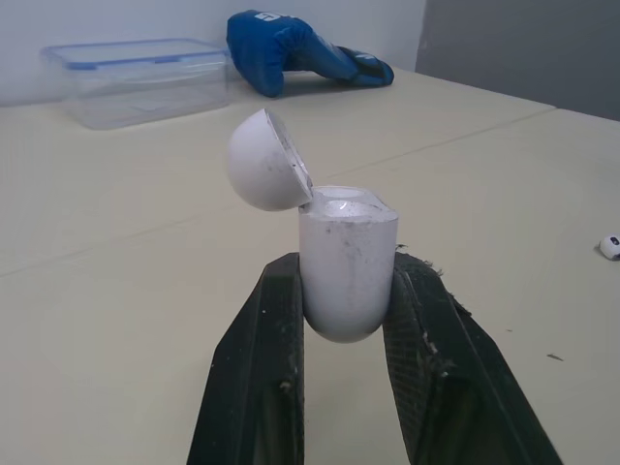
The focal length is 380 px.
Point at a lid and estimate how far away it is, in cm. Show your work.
Pixel: (267, 174)
Endpoints: (241, 124), (285, 208)
Size in pixels = √((285 − 241)² + (208 − 124)²) = 95 px
True size ≈ 1.9 cm
Depth = focal length × true size ÷ size in pixels = 380 × 1.9 ÷ 95 = 7.6 cm
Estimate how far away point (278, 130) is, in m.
0.075
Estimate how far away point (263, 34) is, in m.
0.511
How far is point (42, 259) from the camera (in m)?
0.241
